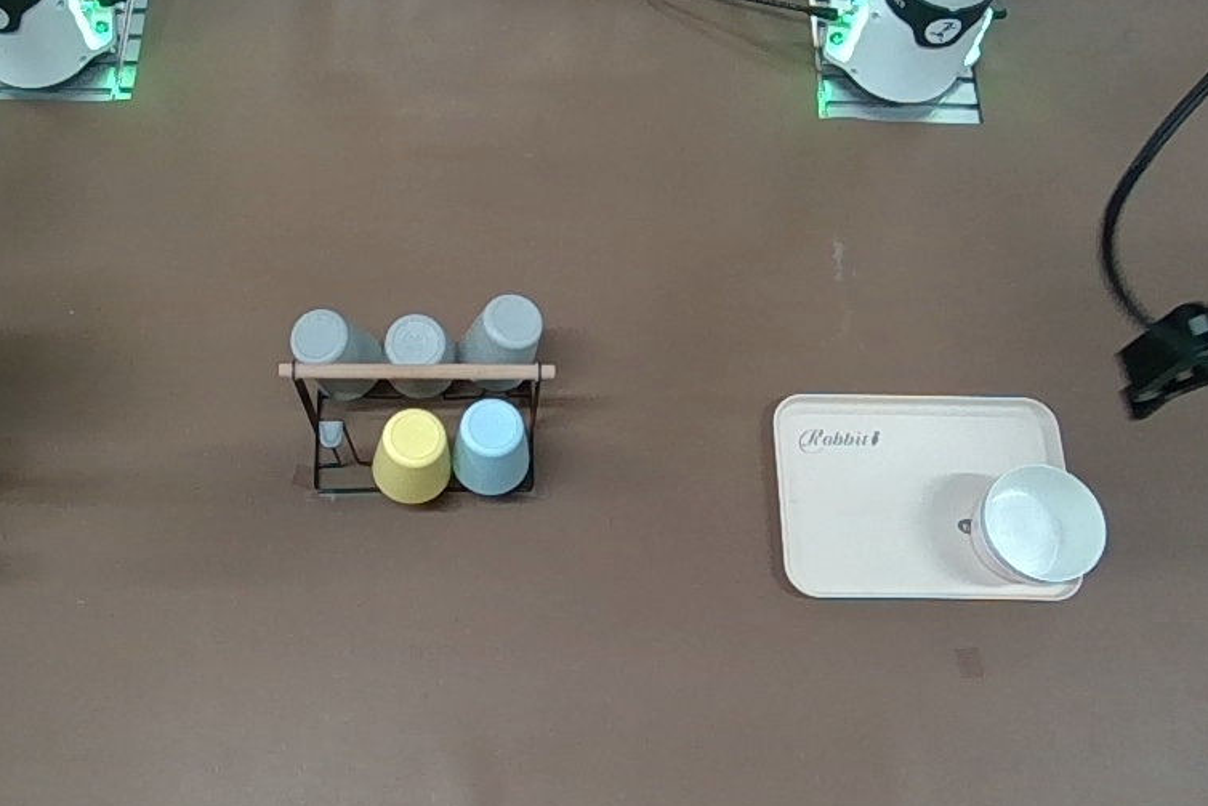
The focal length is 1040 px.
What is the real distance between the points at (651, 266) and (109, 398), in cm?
62.3
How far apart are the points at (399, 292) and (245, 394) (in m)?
0.208
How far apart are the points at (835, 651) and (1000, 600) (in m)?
0.179
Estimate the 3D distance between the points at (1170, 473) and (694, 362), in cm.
51.4
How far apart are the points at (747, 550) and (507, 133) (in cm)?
55.8
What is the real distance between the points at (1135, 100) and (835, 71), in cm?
35.9
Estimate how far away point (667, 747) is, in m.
1.021
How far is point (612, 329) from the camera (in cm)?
116.9
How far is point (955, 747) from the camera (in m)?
1.019
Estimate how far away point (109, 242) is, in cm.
120.4
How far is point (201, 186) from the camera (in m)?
1.230
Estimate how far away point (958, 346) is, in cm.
115.7
